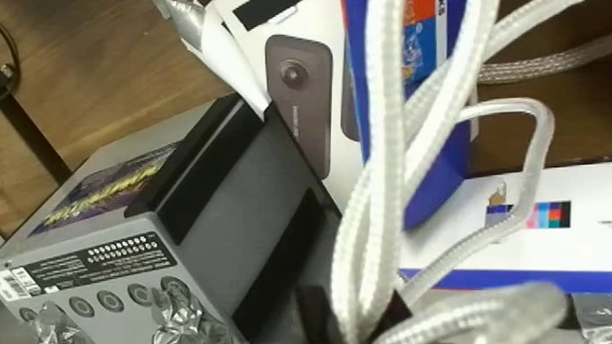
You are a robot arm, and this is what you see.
Q: What's the 3D distance point (224,141) to point (259,46)? Use a full sentence.
A: Measured point to point, point (224,141) and point (259,46) are 7.9 centimeters apart.
Q: Does the camera see point (126,108) from a shorter distance than point (9,265)? (Y/N)
A: N
Q: how far between point (0,333) and point (9,265)
Use a full sentence.
A: The direct distance between point (0,333) and point (9,265) works out to 39.5 centimeters.
Q: Now find how far point (319,86) is from point (126,108). Use a full sentence.
A: Measured in 3D, the distance from point (126,108) to point (319,86) is 25.0 centimeters.
Q: Range to point (259,46)? Use a full sentence.
A: The image puts point (259,46) at a depth of 53.8 centimeters.
Q: How far away from the viewer does point (208,108) sit? Use a full sentence.
A: Point (208,108) appears at a camera distance of 60.1 centimeters.
Q: Depth comparison between point (319,86) and point (0,333): which is farther? Use a full sentence.
A: Between point (319,86) and point (0,333), the one lying at greater depth is point (0,333).
